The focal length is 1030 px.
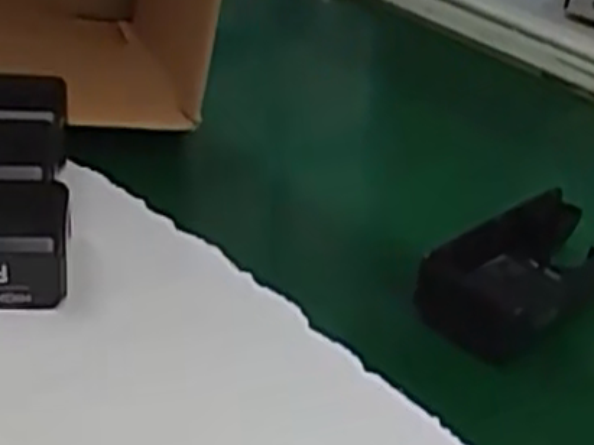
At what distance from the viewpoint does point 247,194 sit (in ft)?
3.772

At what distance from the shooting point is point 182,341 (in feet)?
1.127

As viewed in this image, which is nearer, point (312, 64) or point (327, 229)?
point (312, 64)

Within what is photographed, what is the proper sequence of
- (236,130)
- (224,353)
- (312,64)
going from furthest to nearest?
(236,130) → (312,64) → (224,353)

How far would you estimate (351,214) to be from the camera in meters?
1.193

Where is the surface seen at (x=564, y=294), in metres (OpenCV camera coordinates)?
(0.102, 0.027, 0.394)

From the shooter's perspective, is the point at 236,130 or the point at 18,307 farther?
the point at 236,130

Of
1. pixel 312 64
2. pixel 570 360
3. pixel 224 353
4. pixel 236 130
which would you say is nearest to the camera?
pixel 224 353

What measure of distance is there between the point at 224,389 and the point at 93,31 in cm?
28.0

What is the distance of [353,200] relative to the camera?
1.167 m

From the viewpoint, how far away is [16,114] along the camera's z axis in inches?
15.90

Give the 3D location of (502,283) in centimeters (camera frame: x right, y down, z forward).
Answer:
(8.5, 2.6, 43.0)

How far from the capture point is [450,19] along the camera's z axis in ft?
2.103

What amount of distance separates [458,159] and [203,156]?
0.905 ft

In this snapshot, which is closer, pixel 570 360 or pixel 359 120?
pixel 570 360

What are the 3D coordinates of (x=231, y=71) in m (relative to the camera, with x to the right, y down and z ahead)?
(-0.063, -0.146, 0.997)

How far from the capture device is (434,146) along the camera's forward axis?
1081 millimetres

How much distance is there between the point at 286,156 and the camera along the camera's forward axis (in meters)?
1.096

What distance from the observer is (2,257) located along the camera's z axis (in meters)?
0.338

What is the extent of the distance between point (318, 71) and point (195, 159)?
20.8 centimetres

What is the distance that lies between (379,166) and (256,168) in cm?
13.6

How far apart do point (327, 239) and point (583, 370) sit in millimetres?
787
